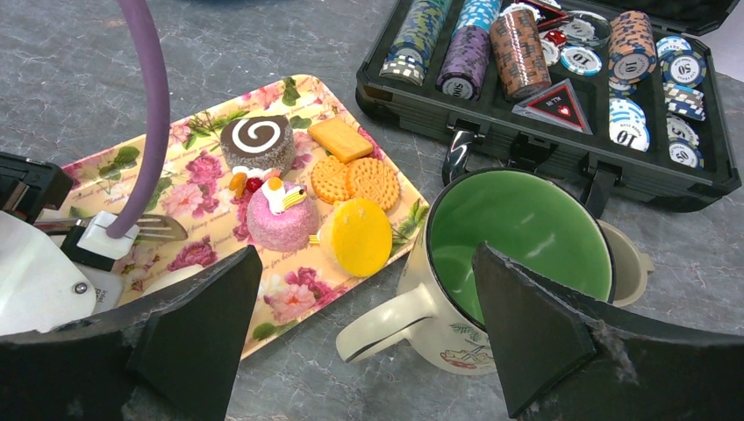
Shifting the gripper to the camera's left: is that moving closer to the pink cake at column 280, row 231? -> Yes.
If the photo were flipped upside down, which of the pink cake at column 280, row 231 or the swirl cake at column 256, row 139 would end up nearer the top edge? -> The pink cake.
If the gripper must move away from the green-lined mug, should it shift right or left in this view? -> Left.
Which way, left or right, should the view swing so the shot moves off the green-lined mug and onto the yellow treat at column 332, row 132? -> Left.
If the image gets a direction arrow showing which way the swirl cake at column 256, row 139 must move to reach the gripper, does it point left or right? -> Right.
